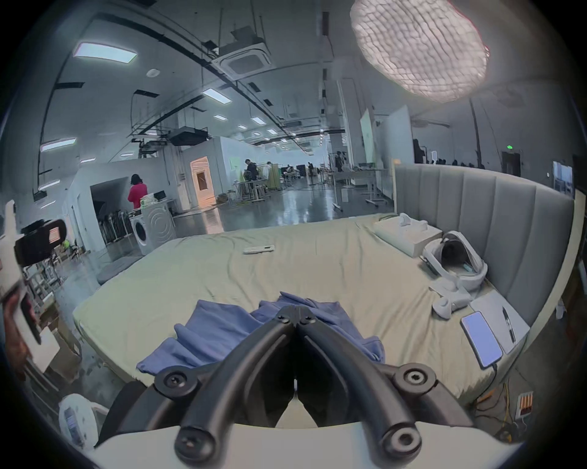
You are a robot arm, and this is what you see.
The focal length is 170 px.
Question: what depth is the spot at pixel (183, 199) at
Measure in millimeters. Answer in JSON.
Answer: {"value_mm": 6939}

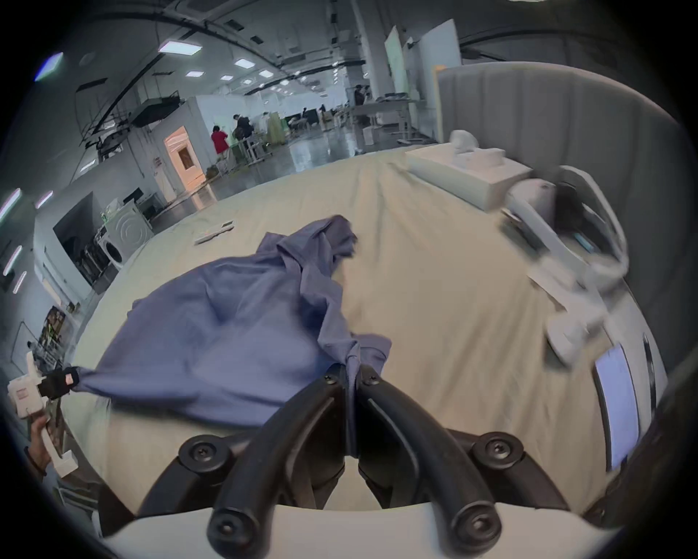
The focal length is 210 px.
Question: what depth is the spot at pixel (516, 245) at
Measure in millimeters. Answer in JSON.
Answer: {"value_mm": 260}

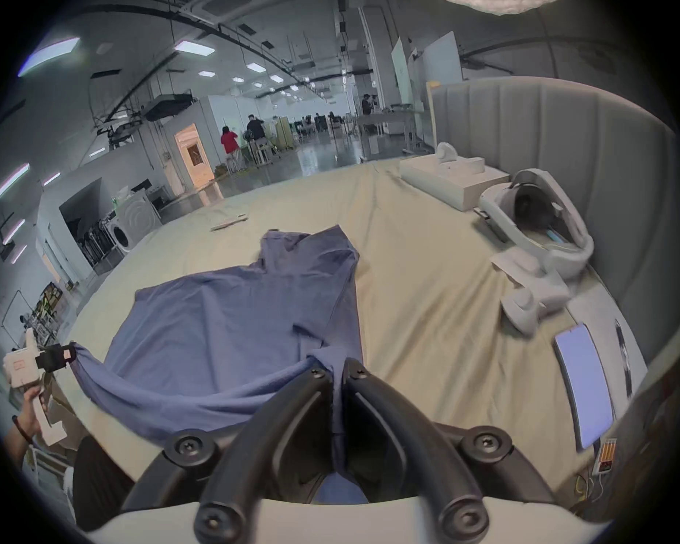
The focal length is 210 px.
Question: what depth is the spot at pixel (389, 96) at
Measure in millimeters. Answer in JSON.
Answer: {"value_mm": 3995}

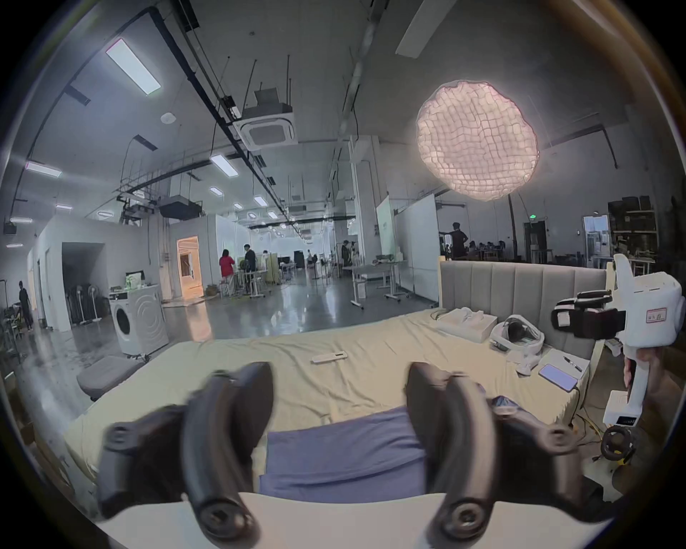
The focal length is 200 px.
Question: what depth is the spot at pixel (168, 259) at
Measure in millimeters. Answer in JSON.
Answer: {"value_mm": 5800}

